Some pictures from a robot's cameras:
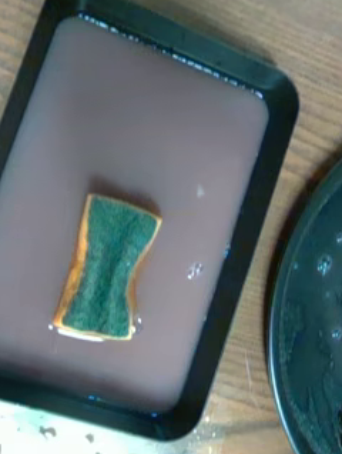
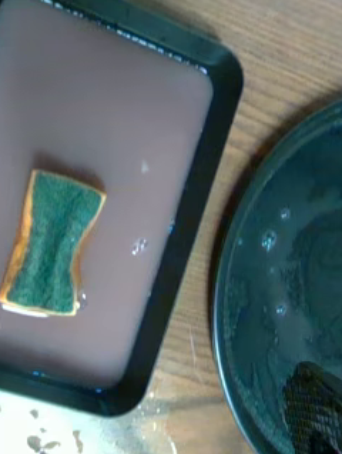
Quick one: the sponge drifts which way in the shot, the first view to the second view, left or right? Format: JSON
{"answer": "left"}
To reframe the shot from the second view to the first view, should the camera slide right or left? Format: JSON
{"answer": "left"}
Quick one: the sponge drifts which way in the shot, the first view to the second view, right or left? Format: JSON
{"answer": "left"}
